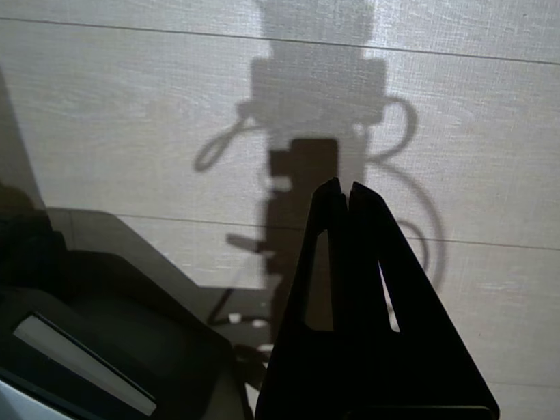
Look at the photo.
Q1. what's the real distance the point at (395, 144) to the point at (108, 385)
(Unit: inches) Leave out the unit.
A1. 13.2

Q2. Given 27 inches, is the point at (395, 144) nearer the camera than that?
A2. Yes

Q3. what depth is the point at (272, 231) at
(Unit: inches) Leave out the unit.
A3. 19.5

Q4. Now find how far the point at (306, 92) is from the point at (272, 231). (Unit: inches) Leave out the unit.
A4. 6.2

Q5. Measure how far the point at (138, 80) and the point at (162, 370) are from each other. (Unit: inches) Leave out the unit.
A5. 11.1

